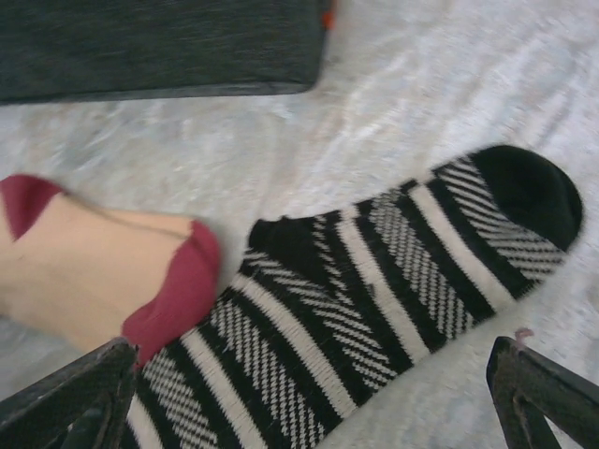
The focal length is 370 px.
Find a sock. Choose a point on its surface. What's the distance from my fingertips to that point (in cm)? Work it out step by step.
Where the fingertips would meet: pixel (310, 358), depth ≈ 9.5 cm
Sock: pixel (342, 296), depth ≈ 19.2 cm
Forward = object depth - fingertip depth = 19.2 - 9.5 = 9.7 cm
Right of the fingertips ≈ 1.8 cm
Down from the fingertips ≈ 0.3 cm
Straight-line distance = sqrt(forward^2 + right^2 + down^2) = sqrt(9.7^2 + 1.8^2 + 0.3^2) = 9.9 cm
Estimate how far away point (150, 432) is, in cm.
18.3
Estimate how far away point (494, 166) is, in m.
0.199
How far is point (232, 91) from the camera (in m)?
0.284
